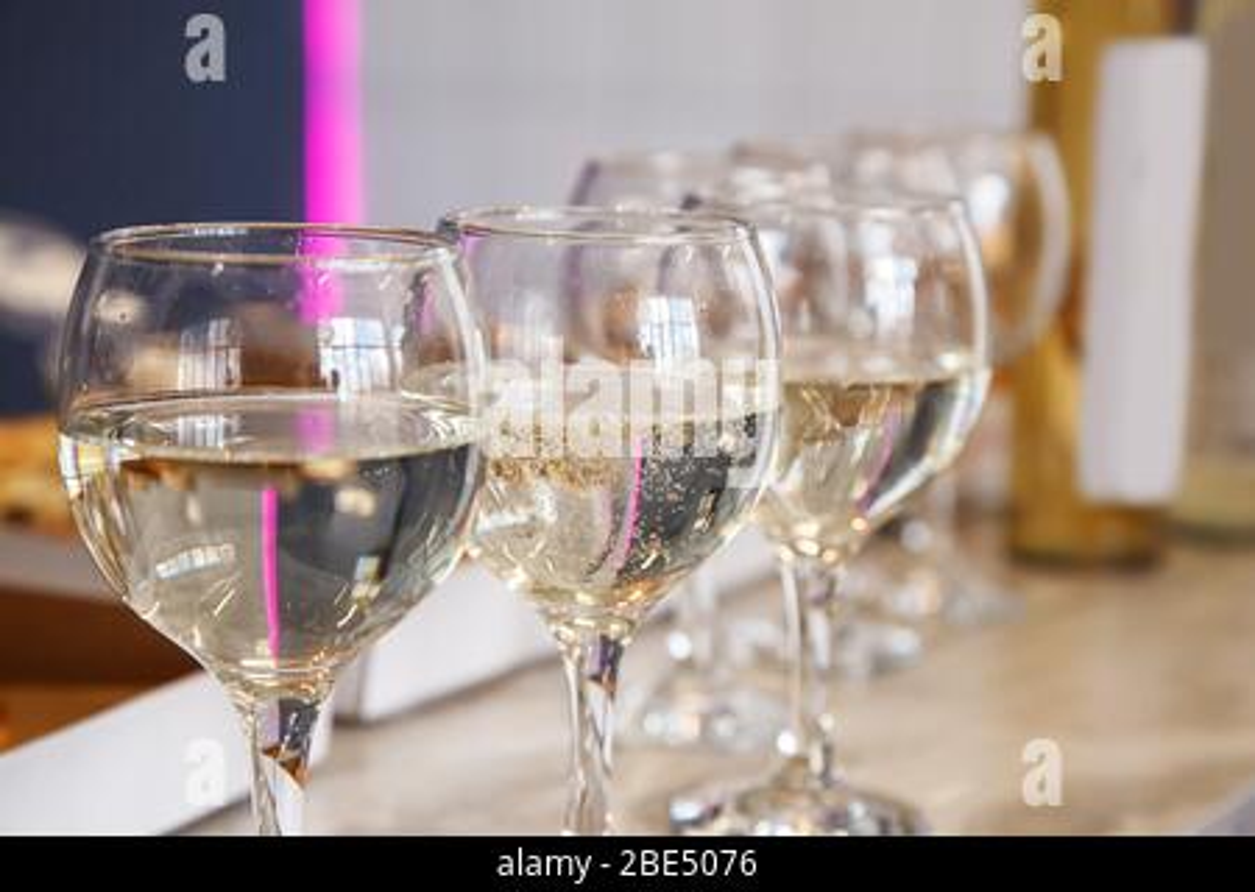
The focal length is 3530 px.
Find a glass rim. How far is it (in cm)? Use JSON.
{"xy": [235, 229], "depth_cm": 81.5}
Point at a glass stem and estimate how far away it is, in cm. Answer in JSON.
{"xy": [810, 667], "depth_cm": 100.7}
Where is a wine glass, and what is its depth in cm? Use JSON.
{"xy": [852, 455], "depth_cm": 95.5}
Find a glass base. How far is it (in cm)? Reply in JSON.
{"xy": [793, 812], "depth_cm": 99.5}
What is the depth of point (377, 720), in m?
1.07
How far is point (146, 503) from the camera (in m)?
0.78
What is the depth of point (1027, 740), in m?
1.09
